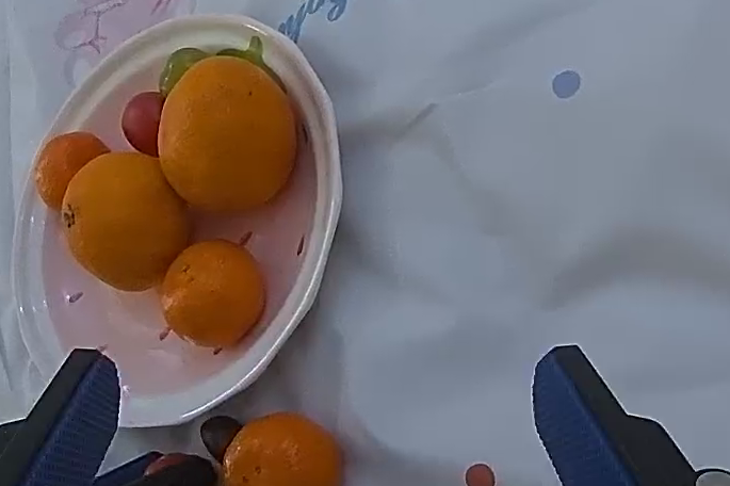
### Suppose the image is cut in two down the middle and only the right piece is saved. Is the part of the plate near x=171, y=382 in the saved piece?
No

### To move the orange near x=230, y=127 to the centre of the picture, should it be slid right or left?
Right

### To find the plate near x=171, y=382 in a copy of this photo flipped top-to-bottom, should you look on the right or left?
Left

